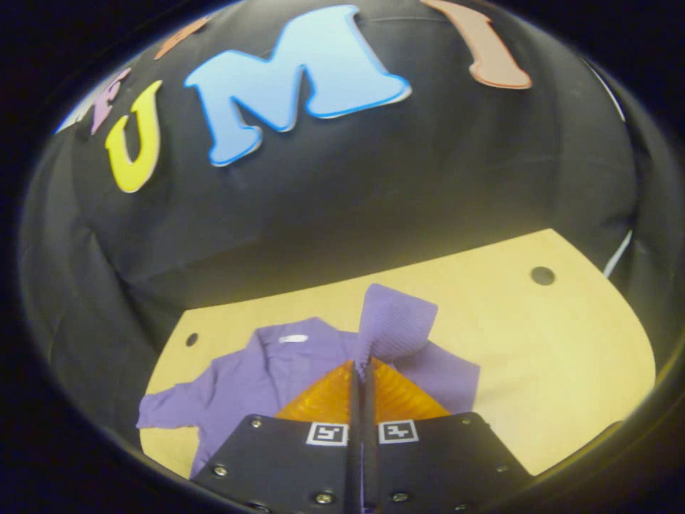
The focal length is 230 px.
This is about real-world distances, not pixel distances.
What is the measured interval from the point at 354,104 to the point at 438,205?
10.61 inches

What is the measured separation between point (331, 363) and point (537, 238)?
548 millimetres

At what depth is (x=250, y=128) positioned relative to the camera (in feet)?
1.05

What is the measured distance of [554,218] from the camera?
39.8 cm

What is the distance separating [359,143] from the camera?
34.3cm

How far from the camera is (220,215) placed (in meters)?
0.45

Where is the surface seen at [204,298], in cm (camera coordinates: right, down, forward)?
(-46.8, 15.4, 66.3)

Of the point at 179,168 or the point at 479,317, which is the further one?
the point at 179,168

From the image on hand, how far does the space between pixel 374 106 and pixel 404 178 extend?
16.0cm

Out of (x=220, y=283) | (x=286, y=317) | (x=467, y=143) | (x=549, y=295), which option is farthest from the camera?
(x=220, y=283)

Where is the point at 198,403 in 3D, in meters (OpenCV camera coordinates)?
(-0.308, 0.337, 0.308)

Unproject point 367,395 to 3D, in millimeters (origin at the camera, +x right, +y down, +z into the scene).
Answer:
(11, 76, 92)

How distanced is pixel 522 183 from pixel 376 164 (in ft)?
1.08

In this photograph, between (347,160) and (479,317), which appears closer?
(479,317)

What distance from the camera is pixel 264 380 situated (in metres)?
0.33

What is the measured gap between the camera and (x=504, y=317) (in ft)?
0.94

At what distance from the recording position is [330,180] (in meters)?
0.40

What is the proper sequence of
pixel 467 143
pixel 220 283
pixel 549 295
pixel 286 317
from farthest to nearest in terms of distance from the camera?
1. pixel 220 283
2. pixel 286 317
3. pixel 467 143
4. pixel 549 295

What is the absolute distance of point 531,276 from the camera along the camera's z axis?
32.3 cm

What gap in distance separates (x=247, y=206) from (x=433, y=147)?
0.38 meters

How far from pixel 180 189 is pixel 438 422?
0.59 meters

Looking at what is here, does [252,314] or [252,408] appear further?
[252,314]

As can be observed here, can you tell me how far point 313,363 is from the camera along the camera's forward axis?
33.5cm
